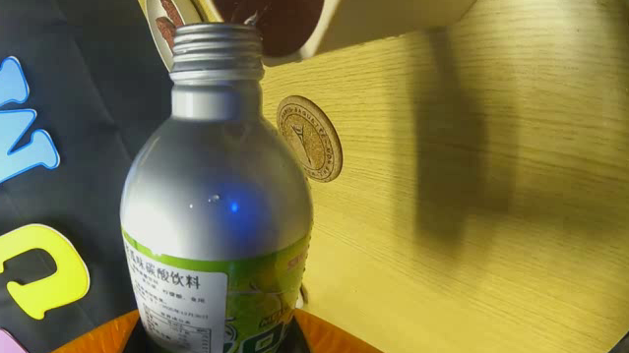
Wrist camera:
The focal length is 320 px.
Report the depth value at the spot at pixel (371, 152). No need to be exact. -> About 0.32 meters.
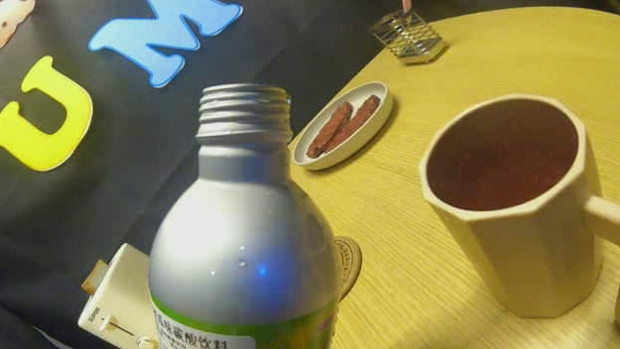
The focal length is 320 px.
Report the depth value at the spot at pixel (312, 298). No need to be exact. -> About 0.08 meters.
